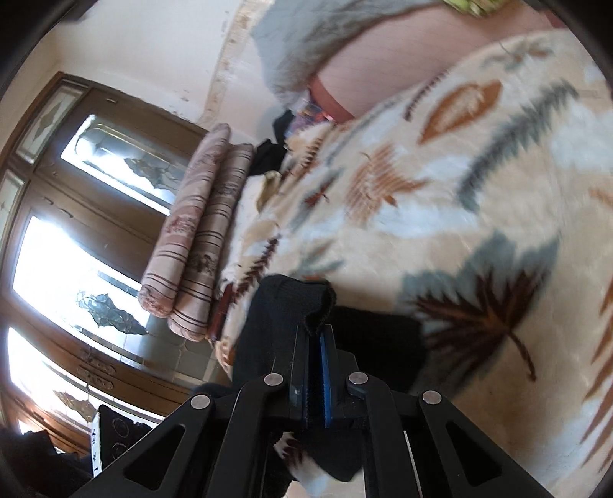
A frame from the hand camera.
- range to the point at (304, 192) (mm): 509
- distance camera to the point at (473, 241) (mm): 141
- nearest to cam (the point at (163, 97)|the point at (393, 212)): point at (393, 212)
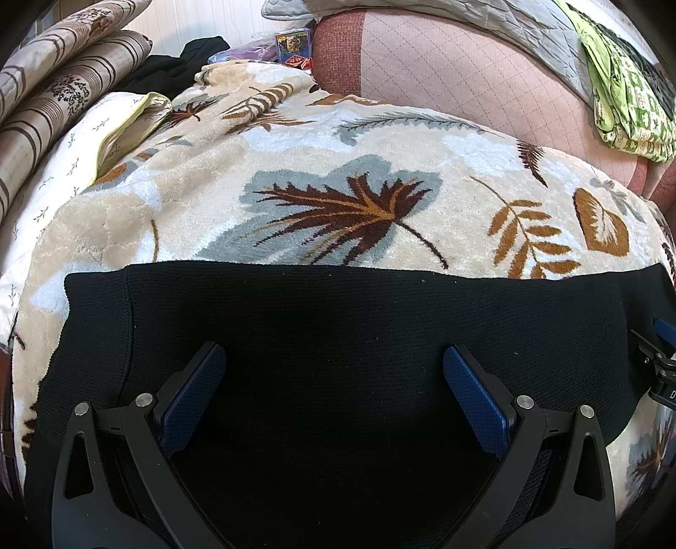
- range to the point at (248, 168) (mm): 186
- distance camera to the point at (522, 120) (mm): 290
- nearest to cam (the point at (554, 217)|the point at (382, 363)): point at (382, 363)
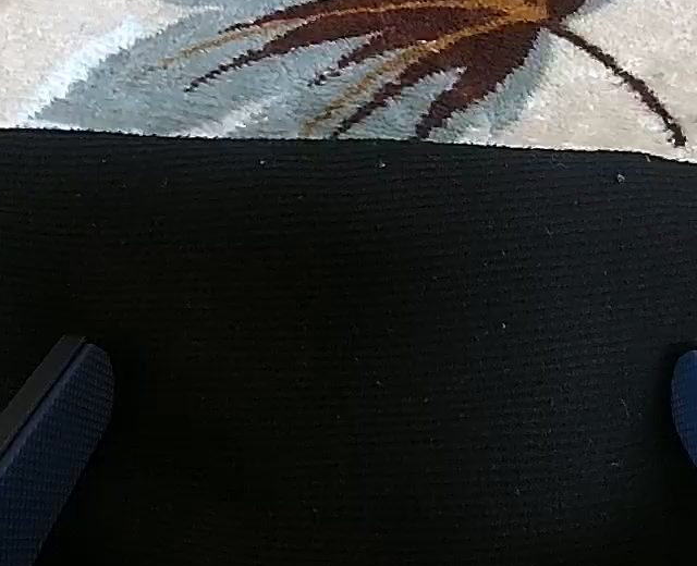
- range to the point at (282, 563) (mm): 98
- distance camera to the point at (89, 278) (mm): 108
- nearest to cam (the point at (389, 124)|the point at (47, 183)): point at (47, 183)
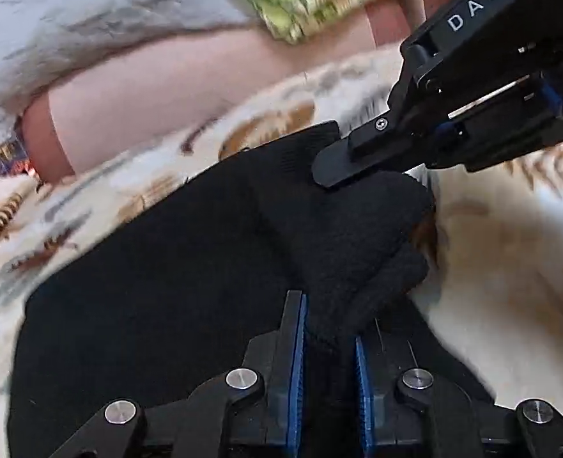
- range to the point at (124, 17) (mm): 567
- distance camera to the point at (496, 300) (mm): 177
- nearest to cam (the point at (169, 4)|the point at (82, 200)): point at (82, 200)
